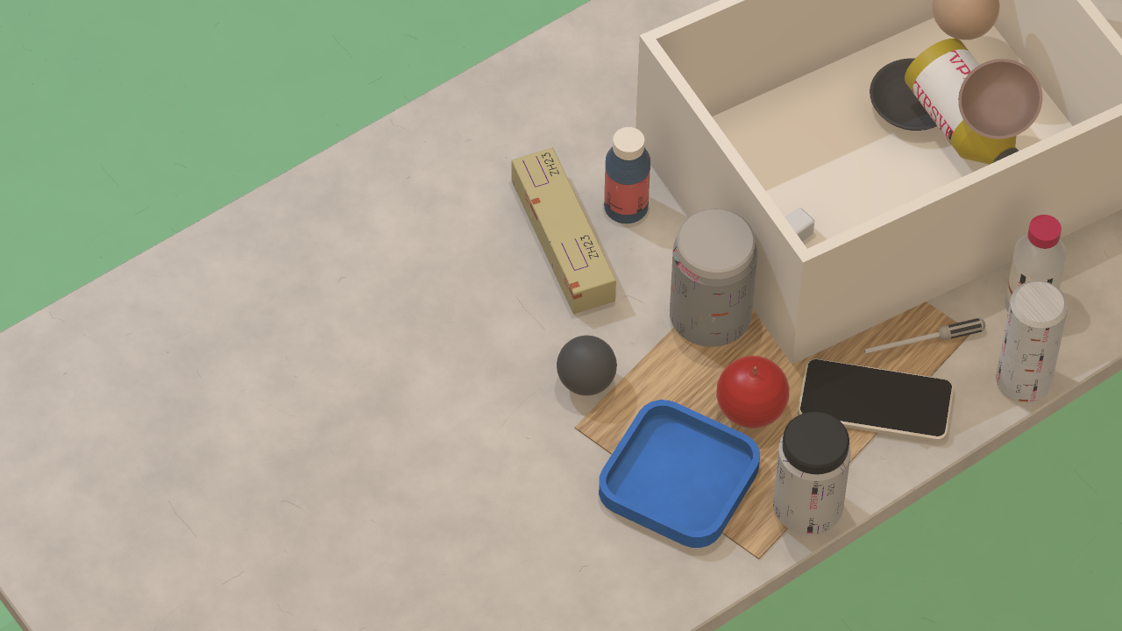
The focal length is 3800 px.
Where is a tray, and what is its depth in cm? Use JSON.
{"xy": [679, 473], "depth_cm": 353.5}
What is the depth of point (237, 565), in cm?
348.2
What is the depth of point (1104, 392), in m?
4.404
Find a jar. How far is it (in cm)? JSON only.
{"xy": [713, 278], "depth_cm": 352.1}
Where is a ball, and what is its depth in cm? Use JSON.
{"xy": [586, 365], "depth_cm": 354.2}
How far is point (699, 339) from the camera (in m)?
3.604
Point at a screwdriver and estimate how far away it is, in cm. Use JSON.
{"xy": [941, 333], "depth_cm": 361.5}
